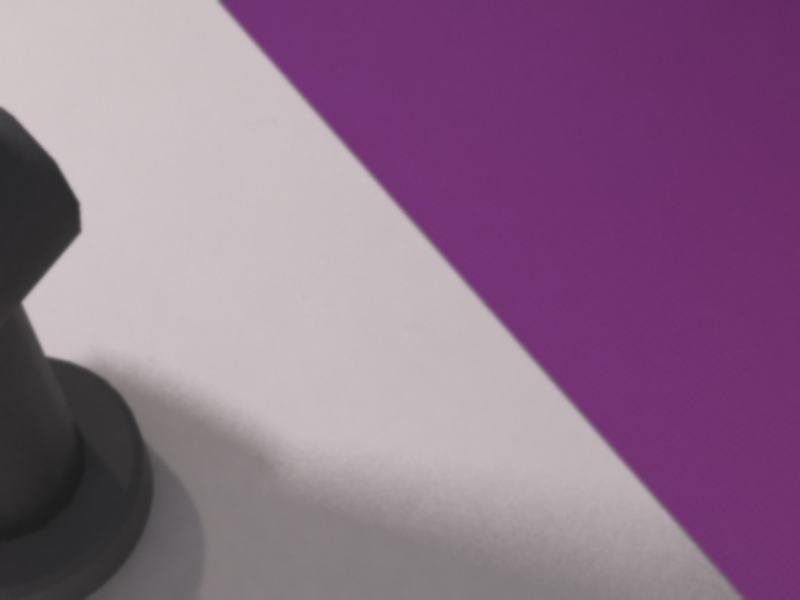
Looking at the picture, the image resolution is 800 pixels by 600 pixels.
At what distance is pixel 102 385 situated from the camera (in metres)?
0.603

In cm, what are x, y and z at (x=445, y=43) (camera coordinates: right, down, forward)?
(7.0, -39.5, 204.7)

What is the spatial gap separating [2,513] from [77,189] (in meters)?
0.220

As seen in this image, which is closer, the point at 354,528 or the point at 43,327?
the point at 354,528

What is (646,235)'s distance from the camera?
6.074 ft

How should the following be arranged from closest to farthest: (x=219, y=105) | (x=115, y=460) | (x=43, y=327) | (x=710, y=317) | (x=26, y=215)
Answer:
(x=26, y=215) → (x=115, y=460) → (x=43, y=327) → (x=219, y=105) → (x=710, y=317)

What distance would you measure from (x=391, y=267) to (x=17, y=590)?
243 mm

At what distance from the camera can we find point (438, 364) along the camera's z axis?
2.127 feet

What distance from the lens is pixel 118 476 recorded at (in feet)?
1.897

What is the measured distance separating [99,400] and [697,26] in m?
1.652

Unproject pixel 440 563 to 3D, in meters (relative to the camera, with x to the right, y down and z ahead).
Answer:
(0.018, 0.118, 0.593)

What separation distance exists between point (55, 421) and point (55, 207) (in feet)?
0.403

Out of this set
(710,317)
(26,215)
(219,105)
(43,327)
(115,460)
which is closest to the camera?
(26,215)

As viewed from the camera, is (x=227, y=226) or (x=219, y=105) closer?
(x=227, y=226)

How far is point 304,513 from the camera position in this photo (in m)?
0.606

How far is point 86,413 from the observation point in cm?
59.5

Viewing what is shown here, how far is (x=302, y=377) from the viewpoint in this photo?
25.38 inches

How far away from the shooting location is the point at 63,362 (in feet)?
2.002

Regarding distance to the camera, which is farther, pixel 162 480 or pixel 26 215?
pixel 162 480

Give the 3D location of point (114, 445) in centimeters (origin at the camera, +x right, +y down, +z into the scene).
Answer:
(-12.6, 6.4, 58.6)

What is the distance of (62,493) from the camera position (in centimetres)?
56.1

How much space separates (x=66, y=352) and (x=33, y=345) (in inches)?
5.99

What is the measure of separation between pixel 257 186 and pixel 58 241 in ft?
0.853
